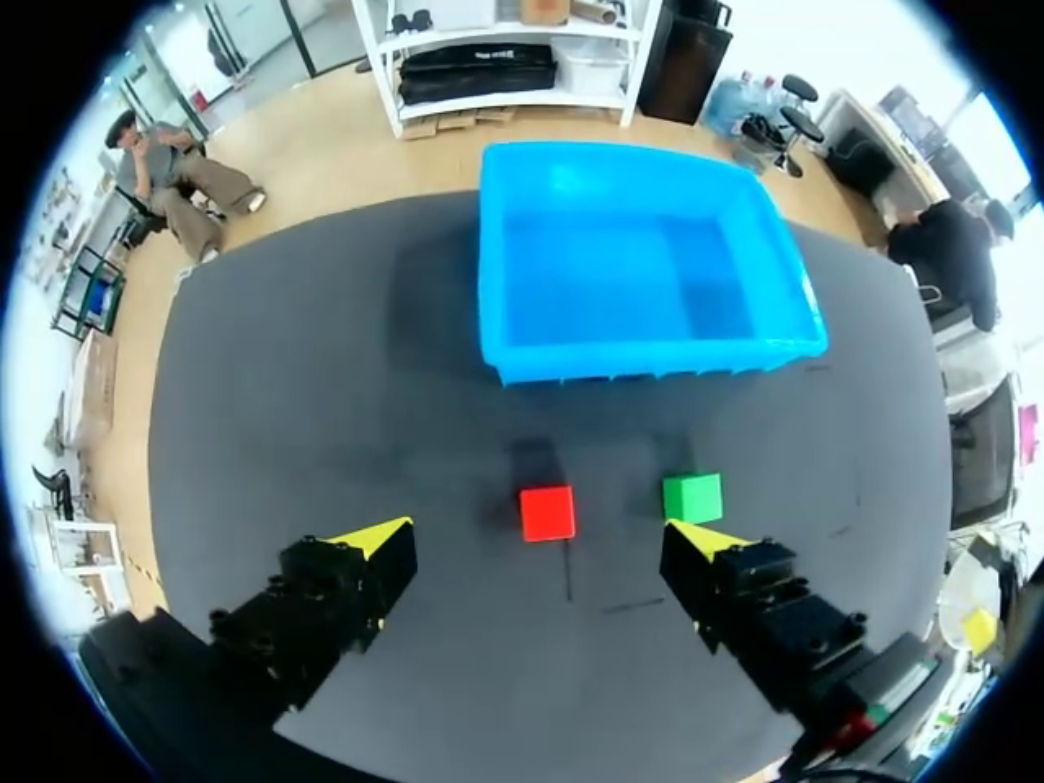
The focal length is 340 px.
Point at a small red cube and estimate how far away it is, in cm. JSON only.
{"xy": [545, 506], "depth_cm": 18.7}
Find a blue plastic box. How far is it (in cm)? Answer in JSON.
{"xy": [632, 260], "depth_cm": 25.1}
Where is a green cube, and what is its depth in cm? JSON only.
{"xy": [690, 496], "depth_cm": 19.0}
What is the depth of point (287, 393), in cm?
21.9
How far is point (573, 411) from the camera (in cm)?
22.8
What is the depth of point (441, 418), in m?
0.223
